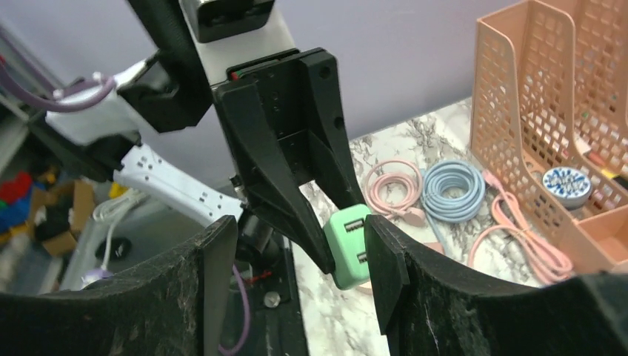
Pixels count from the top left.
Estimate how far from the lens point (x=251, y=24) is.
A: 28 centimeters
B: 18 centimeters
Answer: B
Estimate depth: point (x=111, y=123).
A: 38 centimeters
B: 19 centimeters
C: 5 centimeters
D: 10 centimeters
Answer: A
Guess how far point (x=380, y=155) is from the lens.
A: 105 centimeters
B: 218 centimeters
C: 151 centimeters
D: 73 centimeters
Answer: D
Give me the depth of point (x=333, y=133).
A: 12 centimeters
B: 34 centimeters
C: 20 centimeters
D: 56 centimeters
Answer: C
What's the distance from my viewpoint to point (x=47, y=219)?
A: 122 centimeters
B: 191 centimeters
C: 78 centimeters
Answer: B
